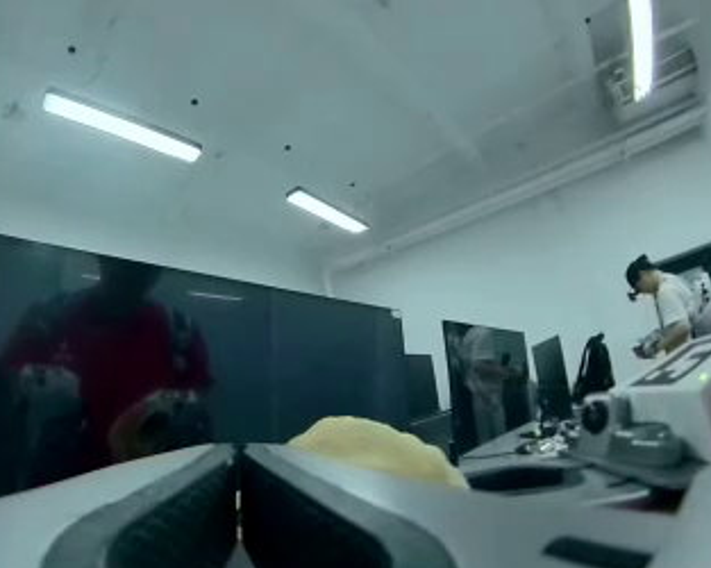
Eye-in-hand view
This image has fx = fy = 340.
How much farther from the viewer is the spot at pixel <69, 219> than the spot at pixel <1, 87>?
The spot at pixel <69, 219> sits 0.98 metres further back.
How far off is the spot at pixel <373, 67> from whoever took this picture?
Around 2.68 metres.
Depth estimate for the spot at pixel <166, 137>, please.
Maybe 2.10 metres.
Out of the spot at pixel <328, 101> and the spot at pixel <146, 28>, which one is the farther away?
The spot at pixel <328, 101> sits farther back.
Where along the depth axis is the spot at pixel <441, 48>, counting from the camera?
Somewhere near 2.62 metres.
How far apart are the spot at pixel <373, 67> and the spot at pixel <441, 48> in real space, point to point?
approx 0.59 metres
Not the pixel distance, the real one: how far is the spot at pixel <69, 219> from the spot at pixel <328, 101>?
About 2.78 metres.
